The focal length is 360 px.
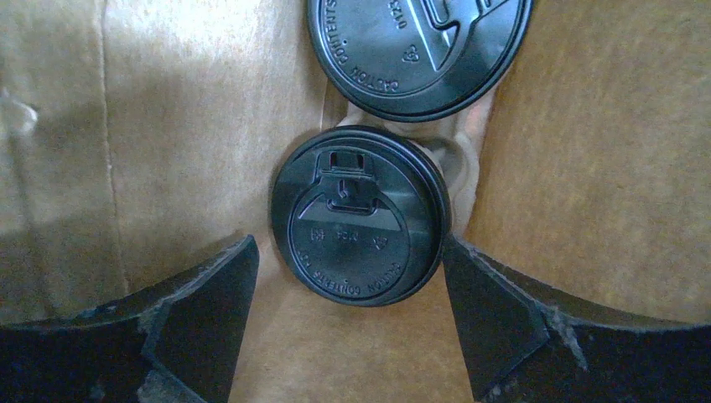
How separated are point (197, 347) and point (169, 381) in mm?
14

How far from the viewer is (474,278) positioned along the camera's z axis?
0.11 m

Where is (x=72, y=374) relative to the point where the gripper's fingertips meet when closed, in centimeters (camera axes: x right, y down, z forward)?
(-4.1, 0.9, -9.5)

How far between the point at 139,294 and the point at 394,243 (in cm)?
9.1

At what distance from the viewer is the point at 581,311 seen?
73mm

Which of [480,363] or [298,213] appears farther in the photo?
[298,213]

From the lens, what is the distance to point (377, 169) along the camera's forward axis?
143mm

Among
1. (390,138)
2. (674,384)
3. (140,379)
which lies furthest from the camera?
(390,138)

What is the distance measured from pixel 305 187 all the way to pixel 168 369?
0.291 feet

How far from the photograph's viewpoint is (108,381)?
6.0 cm

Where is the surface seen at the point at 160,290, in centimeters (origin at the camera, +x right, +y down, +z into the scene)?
(-4.8, 2.2, 8.9)

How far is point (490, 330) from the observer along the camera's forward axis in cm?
9.8

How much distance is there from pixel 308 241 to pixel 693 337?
129 mm

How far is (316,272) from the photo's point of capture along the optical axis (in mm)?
160

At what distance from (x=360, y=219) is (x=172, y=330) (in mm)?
85

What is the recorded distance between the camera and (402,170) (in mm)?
140

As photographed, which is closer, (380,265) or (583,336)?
(583,336)

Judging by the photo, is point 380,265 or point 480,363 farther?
point 380,265

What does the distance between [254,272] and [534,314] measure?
102 millimetres

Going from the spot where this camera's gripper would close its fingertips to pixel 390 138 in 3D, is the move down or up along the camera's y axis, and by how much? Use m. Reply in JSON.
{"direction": "up", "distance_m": 0.042}

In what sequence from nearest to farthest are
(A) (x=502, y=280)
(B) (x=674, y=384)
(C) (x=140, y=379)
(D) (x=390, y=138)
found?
(B) (x=674, y=384)
(C) (x=140, y=379)
(A) (x=502, y=280)
(D) (x=390, y=138)

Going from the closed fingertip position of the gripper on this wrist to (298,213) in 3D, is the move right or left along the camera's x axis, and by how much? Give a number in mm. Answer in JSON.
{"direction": "left", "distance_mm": 22}

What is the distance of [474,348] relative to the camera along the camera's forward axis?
4.38 inches

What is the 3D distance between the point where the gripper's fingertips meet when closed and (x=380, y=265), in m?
0.02

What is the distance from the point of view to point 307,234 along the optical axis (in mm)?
157

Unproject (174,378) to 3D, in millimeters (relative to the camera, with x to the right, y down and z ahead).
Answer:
(-40, 39, 80)

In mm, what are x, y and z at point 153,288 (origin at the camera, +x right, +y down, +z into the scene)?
(-51, 22, 91)
